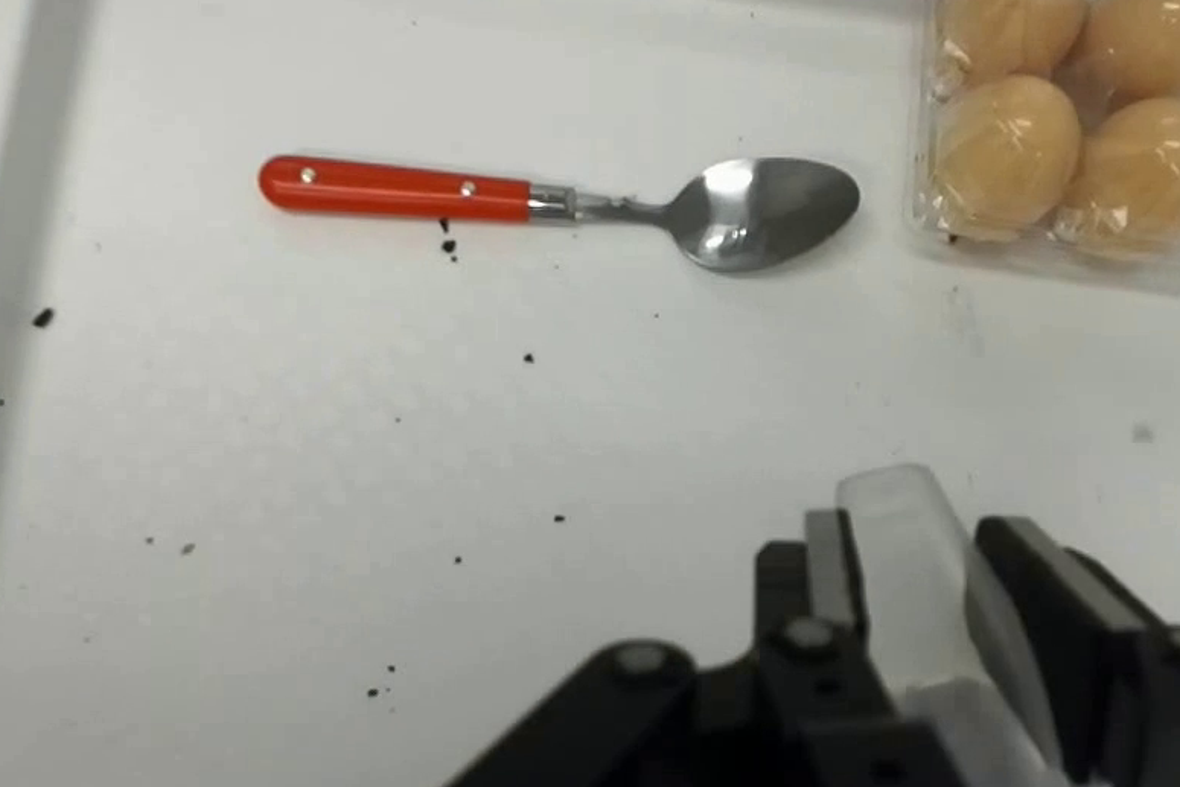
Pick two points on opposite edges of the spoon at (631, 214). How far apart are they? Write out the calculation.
Real span ≈ 16.1 cm
Edge pixels: (358, 214), (851, 215)
Span in pixels = √((851 − 358)² + (215 − 214)²) = 493 px
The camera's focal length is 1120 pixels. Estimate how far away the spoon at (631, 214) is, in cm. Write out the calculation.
Depth = focal length × real span / span in pixels = 1120 × 16.1 / 493 = 36.6 cm
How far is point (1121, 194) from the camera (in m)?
0.336
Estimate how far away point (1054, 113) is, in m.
0.333
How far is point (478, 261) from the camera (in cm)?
37.0
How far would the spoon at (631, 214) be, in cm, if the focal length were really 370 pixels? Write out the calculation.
Depth = focal length × real span / span in pixels = 370 × 16.1 / 493 = 12.1 cm
